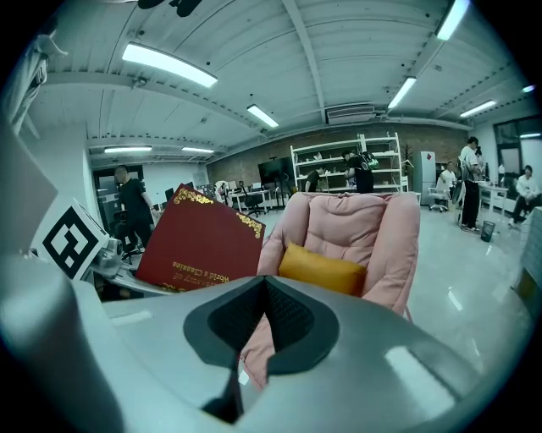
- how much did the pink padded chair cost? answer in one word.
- unknown
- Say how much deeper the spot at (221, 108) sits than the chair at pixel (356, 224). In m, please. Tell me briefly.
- The spot at (221, 108) is 1.77 m farther back.
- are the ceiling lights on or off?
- they're on
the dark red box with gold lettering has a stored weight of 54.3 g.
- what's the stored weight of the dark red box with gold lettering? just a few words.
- 54.3 g
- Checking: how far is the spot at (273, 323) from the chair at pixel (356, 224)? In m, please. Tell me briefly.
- Straight line: 0.53 m.
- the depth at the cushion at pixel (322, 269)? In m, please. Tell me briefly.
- 0.44 m or so.
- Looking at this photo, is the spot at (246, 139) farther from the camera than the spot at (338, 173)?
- Yes
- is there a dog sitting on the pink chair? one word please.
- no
